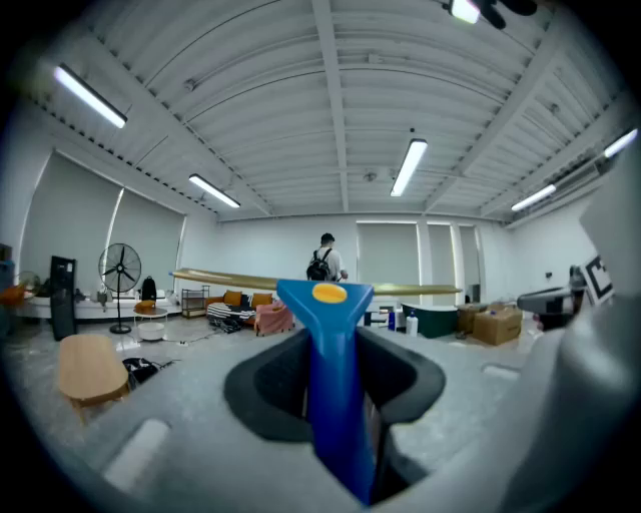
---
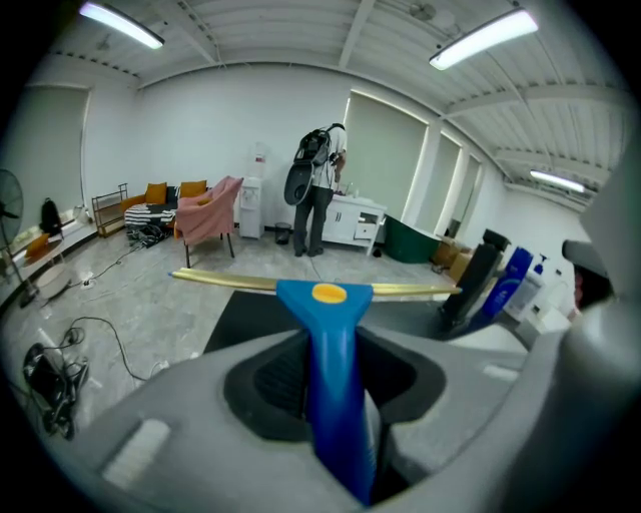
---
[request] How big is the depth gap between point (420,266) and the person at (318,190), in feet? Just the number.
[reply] 3.0
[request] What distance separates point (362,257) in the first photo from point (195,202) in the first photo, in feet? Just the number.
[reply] 14.8
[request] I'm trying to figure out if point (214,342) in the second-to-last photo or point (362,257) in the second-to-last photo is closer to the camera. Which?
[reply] point (214,342) in the second-to-last photo
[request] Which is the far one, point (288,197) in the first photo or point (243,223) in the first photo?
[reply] point (243,223) in the first photo
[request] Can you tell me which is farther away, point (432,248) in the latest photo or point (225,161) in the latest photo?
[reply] point (432,248) in the latest photo
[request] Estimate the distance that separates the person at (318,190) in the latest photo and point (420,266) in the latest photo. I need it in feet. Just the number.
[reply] 7.1
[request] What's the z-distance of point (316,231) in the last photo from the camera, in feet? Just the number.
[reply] 6.0
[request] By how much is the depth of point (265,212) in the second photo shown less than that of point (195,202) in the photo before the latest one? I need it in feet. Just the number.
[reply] 2.7
